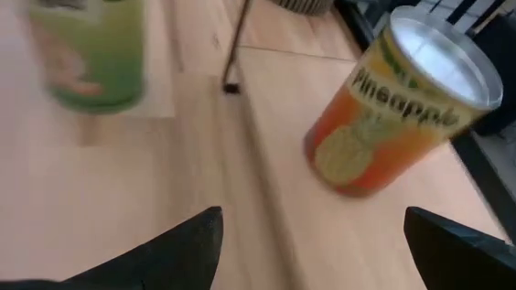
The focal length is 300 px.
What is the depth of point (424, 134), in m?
0.152
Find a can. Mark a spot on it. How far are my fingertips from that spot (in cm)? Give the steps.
Where the fingertips would meet: pixel (319, 217), depth ≈ 10.9 cm
Can: pixel (422, 86), depth ≈ 13.3 cm
Ahead = object depth − fingertip depth = 13.3 − 10.9 = 2.4 cm
Right of the fingertips ≈ 4.9 cm
Down from the fingertips ≈ -5.5 cm
Distance = √(ahead² + right² + down²) = √(2.4² + 4.9² + (-5.5)²) = 7.7 cm
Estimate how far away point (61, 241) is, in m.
0.168
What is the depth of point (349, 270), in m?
0.178
